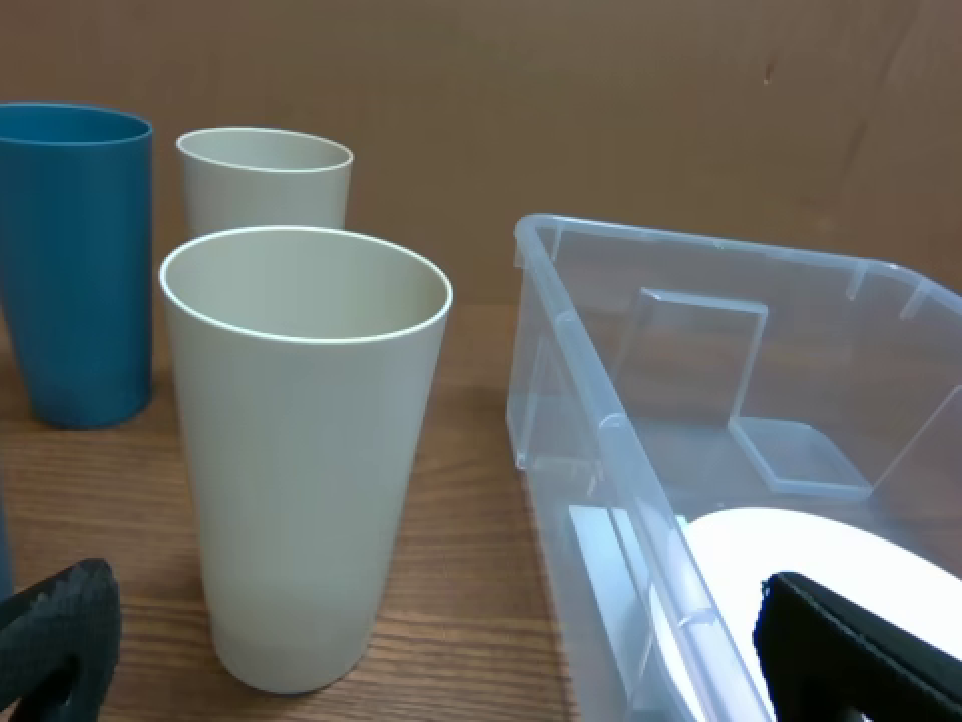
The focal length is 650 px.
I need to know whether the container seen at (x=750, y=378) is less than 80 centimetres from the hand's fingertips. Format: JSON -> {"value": true}
